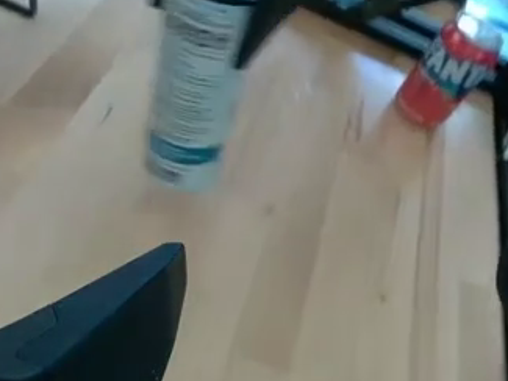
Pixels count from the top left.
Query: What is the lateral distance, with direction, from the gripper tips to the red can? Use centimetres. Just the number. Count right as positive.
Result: +15
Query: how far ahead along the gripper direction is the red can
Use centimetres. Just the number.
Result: 42
